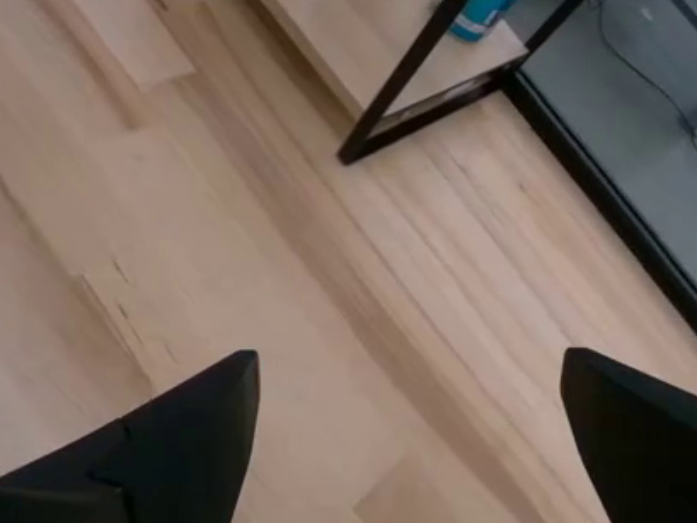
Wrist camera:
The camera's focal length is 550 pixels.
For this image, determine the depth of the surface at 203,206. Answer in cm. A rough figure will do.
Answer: About 32 centimetres.
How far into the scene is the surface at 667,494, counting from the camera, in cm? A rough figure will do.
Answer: Somewhere near 7 centimetres.
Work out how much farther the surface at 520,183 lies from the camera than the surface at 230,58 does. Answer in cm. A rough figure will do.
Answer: Something like 7 centimetres.
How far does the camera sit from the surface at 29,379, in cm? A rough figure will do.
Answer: Maybe 25 centimetres.
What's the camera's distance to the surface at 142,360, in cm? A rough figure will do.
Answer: Roughly 27 centimetres from the viewpoint.
